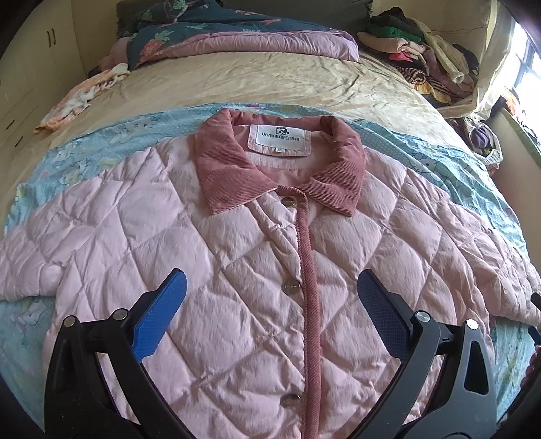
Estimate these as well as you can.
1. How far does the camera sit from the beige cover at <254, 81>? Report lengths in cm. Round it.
48 cm
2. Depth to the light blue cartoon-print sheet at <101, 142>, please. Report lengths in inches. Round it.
13 in
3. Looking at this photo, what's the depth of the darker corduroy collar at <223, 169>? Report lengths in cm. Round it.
23 cm
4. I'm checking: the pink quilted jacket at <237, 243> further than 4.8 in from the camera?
yes
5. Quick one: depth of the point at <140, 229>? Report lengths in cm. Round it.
19 cm
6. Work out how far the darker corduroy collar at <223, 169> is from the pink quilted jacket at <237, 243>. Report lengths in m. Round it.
0.09 m
